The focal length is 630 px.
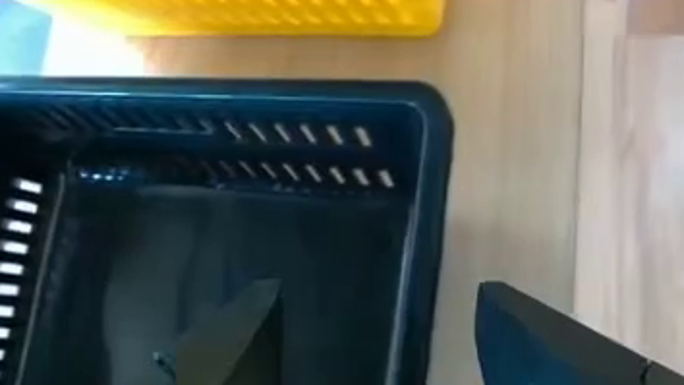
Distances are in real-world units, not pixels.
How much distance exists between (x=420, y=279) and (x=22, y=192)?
15.2 cm

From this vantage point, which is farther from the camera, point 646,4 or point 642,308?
point 646,4

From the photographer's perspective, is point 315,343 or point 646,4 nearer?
point 315,343

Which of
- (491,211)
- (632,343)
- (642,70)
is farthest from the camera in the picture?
(642,70)

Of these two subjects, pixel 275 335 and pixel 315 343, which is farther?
pixel 315 343

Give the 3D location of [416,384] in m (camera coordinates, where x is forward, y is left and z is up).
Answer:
(0.122, -0.014, -0.037)

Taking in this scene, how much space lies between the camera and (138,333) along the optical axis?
20.9 centimetres

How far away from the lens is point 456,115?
18.6 centimetres

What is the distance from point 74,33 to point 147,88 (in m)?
0.111

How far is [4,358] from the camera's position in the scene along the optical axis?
20.5 centimetres

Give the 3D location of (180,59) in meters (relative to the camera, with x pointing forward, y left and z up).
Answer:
(0.224, 0.058, 0.048)

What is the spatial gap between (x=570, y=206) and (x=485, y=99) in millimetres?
39

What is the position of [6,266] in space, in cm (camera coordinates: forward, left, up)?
(20.6, 11.2, -2.5)

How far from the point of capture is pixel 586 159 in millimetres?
316

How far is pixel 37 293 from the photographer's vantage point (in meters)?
0.213

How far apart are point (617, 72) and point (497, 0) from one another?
0.161 m

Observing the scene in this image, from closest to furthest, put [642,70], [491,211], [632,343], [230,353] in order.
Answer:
1. [230,353]
2. [491,211]
3. [632,343]
4. [642,70]

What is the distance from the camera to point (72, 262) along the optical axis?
0.719 ft

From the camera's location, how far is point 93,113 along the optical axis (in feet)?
0.570

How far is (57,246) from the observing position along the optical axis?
0.217m

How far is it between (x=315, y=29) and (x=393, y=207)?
0.205 ft

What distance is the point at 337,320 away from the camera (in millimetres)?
190

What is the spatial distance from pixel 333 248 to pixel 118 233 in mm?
79
